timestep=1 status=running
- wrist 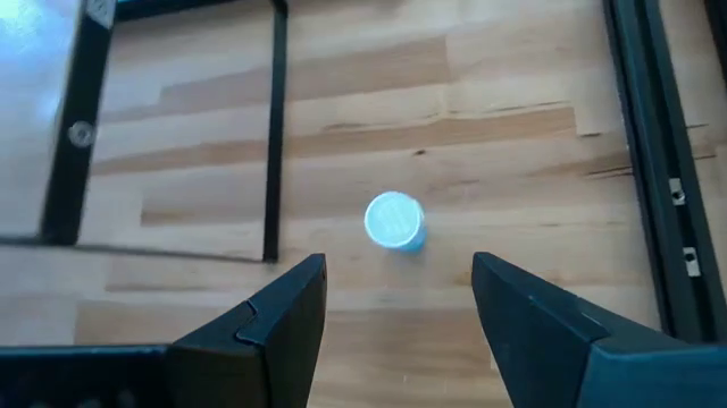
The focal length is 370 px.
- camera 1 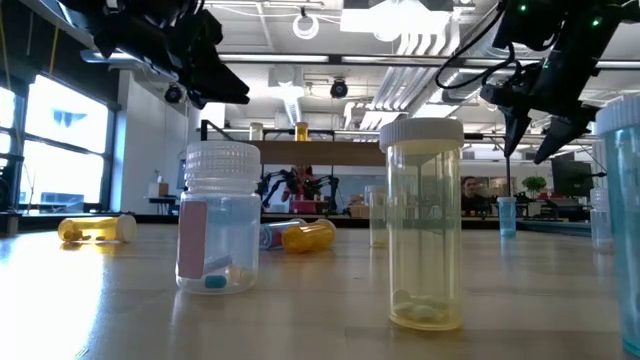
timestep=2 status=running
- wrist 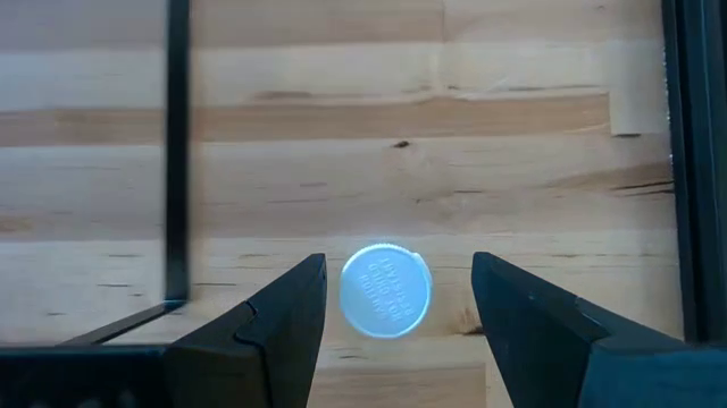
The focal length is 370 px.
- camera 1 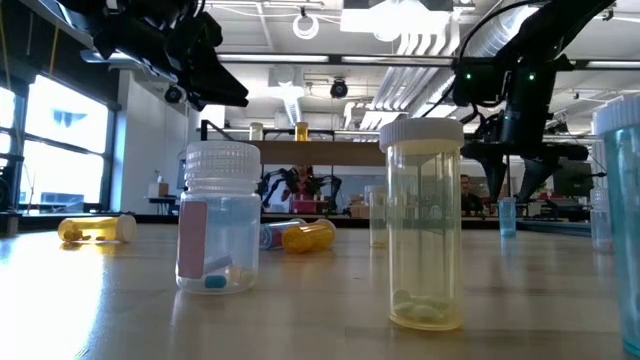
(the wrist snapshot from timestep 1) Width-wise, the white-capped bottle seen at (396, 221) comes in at 2.8 cm.
